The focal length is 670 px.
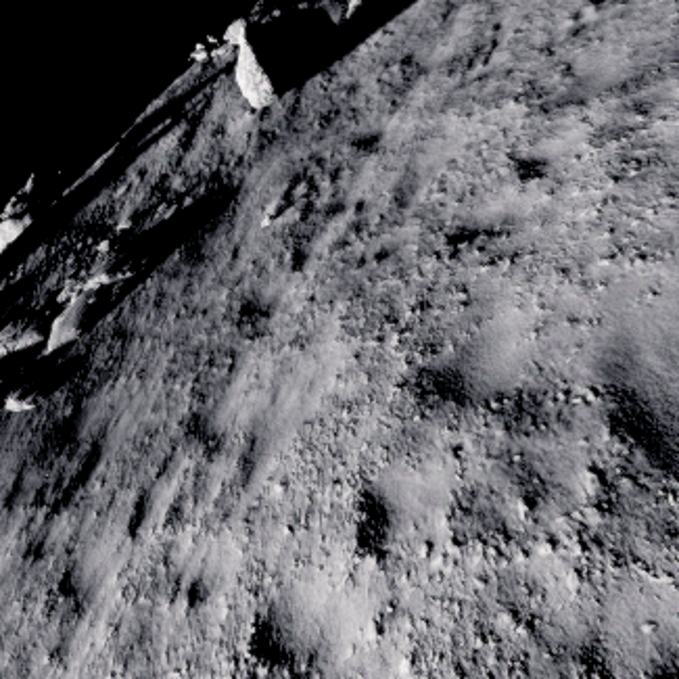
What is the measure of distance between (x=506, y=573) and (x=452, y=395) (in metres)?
1.62

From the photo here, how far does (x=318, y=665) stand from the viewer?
169 inches

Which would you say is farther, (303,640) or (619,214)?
(619,214)

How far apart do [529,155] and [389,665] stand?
529 centimetres

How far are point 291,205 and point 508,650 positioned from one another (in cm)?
950

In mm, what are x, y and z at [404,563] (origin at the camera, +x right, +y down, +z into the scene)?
(396, 1332, 4289)

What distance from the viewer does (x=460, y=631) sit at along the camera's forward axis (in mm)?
3679

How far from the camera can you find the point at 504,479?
418 centimetres

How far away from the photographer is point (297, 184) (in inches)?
491

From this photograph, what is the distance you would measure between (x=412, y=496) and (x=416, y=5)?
49.7 ft

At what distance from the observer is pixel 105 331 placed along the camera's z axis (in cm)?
1349

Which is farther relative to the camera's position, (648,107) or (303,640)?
(648,107)

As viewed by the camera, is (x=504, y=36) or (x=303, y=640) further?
(x=504, y=36)

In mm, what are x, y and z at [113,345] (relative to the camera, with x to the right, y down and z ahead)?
(-4249, 42, 12729)

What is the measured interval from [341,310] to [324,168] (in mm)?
5357

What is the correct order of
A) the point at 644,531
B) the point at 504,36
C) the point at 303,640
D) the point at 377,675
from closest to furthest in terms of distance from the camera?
the point at 644,531 < the point at 377,675 < the point at 303,640 < the point at 504,36

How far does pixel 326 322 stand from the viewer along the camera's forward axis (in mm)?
7715

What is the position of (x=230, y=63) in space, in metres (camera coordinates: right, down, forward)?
(-3.76, -9.60, 22.11)

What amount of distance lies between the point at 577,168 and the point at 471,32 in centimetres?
733

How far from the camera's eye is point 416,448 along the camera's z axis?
16.3 ft

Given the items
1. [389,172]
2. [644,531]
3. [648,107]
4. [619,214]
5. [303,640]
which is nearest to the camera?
[644,531]

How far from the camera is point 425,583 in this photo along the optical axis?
4064 millimetres

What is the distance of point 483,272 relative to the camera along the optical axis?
607cm
